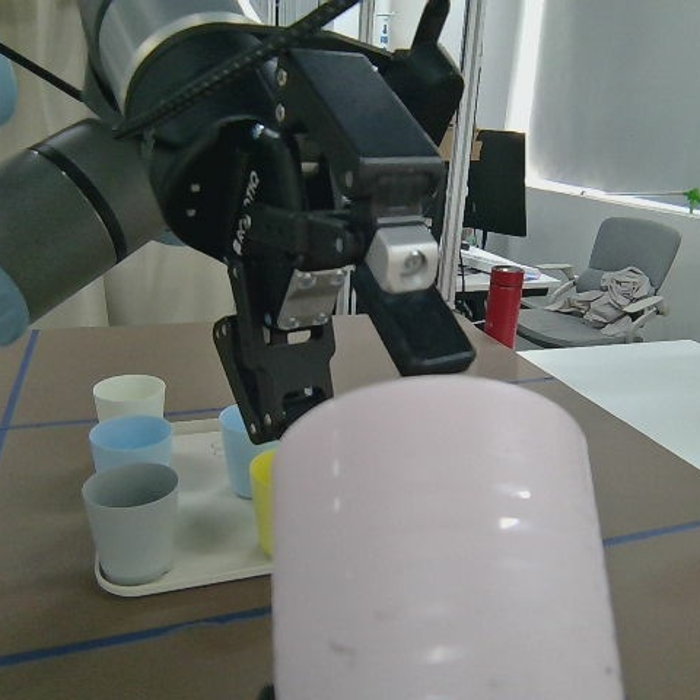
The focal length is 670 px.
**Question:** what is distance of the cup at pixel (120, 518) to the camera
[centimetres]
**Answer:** 53.6 centimetres.

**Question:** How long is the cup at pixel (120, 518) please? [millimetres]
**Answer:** 100 millimetres.

